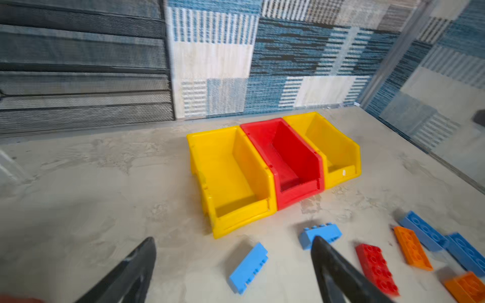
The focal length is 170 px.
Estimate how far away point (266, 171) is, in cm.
29.7
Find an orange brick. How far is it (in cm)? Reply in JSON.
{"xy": [411, 247], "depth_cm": 30.8}
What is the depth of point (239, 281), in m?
0.22
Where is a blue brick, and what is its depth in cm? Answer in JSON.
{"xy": [245, 273], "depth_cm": 23.0}
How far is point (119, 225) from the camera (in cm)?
27.7
